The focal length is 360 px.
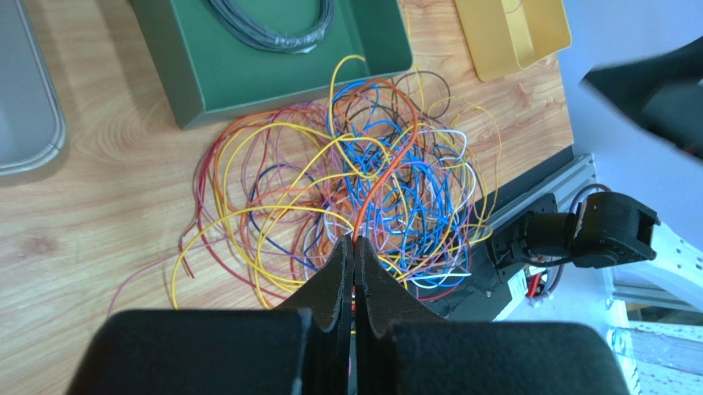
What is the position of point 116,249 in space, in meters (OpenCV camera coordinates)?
(-0.155, 0.032, 0.228)

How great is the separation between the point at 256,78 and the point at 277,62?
0.025m

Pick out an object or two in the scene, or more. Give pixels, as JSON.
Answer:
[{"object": "orange cable", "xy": [395, 162]}]

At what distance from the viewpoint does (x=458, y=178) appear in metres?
0.443

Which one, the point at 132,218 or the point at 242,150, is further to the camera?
the point at 242,150

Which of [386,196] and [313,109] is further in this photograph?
[386,196]

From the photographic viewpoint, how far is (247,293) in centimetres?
27.9

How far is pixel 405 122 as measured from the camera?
0.387m

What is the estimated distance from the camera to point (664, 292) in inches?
26.72

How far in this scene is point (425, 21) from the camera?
424 millimetres

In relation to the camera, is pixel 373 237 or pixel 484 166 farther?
pixel 484 166

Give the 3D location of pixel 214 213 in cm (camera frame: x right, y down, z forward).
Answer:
(-10.7, 1.0, 26.7)

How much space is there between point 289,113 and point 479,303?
0.331m

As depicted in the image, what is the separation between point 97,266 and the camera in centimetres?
22.2

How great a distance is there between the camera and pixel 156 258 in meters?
0.242

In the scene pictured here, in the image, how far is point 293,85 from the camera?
1.017ft

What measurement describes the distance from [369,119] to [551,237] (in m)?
0.305

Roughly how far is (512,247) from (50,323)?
0.480m
